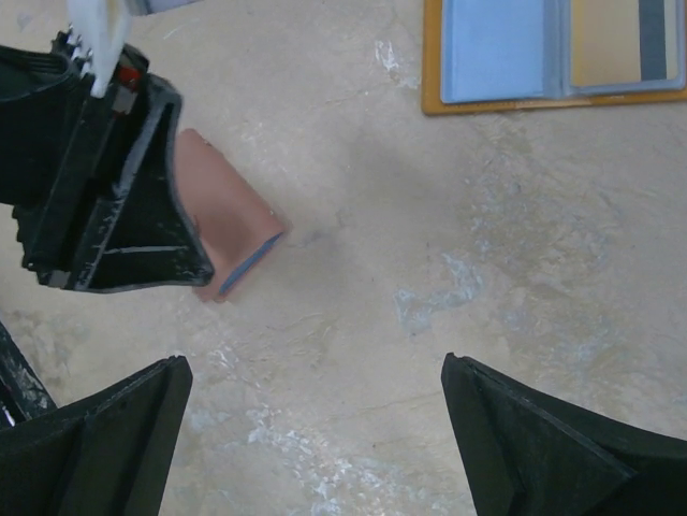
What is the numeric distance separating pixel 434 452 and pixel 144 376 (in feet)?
0.720

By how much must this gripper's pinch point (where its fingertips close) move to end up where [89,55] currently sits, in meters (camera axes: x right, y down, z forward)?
(-0.082, -0.110, 0.017)

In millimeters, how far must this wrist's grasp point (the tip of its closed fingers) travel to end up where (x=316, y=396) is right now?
168

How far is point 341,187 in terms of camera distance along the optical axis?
1.044 feet

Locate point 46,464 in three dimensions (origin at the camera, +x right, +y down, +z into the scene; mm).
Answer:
(-46, 32, 70)

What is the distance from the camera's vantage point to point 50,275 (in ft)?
0.609

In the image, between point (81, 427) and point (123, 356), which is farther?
point (123, 356)

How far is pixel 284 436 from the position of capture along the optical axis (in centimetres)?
30.5

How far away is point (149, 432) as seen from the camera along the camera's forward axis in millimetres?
111

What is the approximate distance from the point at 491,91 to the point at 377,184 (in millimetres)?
91

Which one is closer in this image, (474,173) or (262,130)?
(474,173)

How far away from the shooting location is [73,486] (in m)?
0.077

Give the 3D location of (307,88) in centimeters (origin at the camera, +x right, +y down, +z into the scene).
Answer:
(-2.6, -12.1, 33.2)

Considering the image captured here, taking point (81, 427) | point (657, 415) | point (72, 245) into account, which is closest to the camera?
point (81, 427)

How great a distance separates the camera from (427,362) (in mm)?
293

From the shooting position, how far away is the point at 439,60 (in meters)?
0.310

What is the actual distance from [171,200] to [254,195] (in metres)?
0.118

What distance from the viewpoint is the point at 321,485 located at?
0.974ft

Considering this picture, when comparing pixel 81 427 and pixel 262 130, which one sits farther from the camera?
pixel 262 130

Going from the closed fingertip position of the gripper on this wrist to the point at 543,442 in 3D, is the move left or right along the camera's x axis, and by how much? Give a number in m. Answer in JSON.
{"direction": "right", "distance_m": 0.046}

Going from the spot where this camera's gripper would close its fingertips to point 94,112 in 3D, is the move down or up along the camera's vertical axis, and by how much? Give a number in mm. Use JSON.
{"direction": "up", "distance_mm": 90}

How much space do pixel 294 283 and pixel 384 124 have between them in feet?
0.406

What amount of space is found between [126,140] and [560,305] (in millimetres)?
249

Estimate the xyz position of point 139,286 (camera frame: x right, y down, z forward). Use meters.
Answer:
(-0.105, 0.015, 0.232)

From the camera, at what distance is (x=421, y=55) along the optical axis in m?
0.318

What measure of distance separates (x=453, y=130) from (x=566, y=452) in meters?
0.259

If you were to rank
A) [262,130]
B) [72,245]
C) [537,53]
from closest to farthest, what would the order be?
[72,245] → [537,53] → [262,130]
